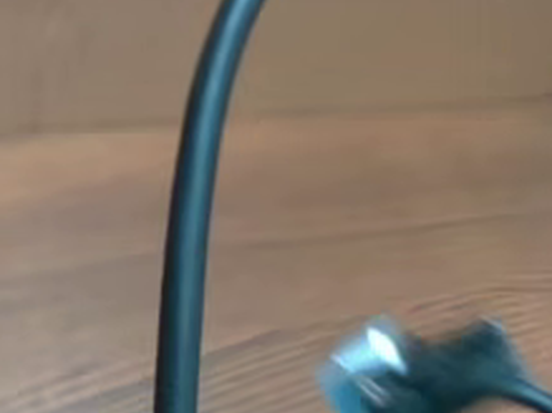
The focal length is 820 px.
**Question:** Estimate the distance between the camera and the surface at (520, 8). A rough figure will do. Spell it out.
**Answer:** Nine hundred twenty-seven millimetres

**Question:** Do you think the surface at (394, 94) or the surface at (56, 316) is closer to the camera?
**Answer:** The surface at (56, 316)

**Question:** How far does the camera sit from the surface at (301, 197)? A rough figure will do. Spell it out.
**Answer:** Seven hundred ninety-six millimetres

